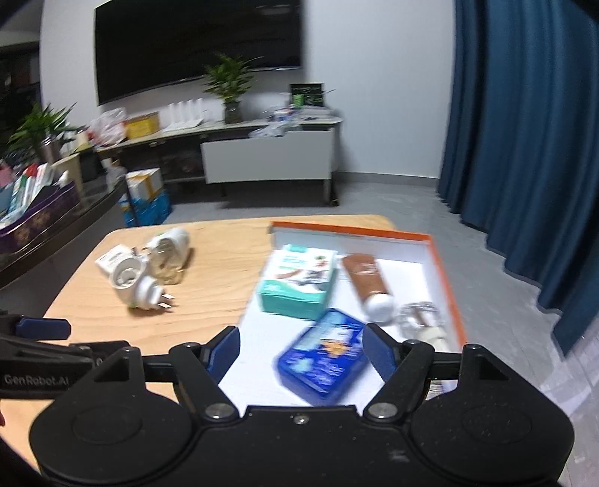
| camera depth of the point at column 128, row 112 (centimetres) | 138.9 |
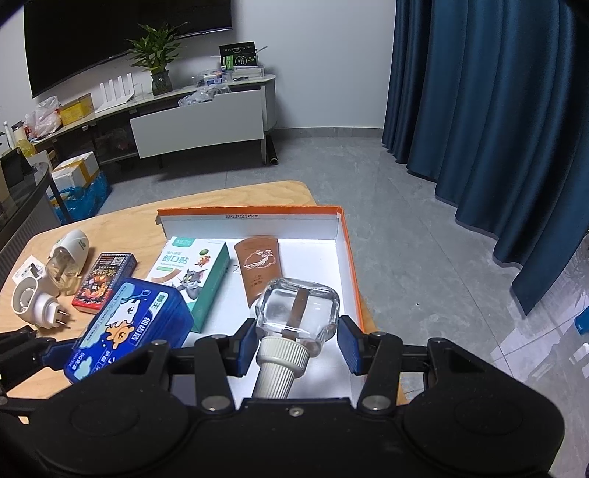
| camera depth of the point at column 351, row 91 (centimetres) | 138.0 |
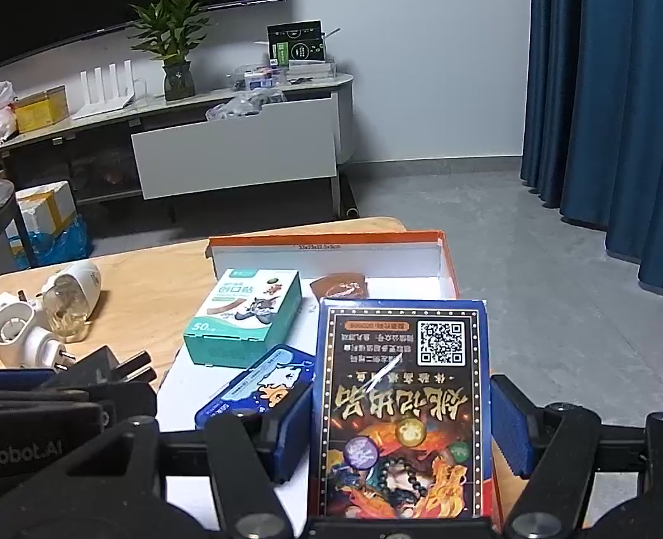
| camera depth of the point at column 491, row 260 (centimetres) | 123.0 |
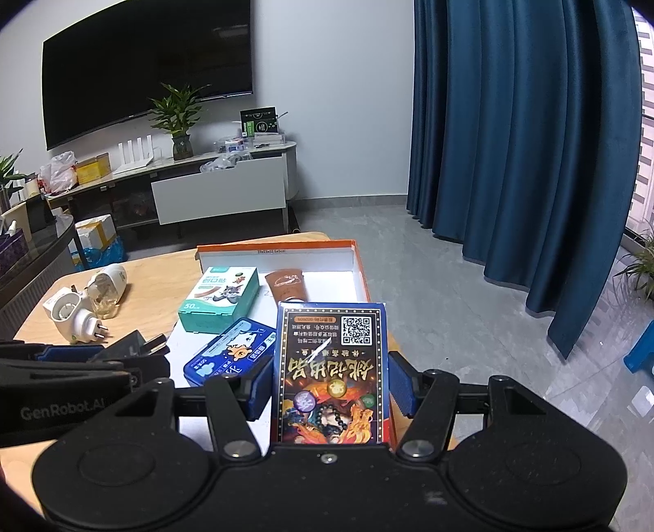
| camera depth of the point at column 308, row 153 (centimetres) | 160.2 |
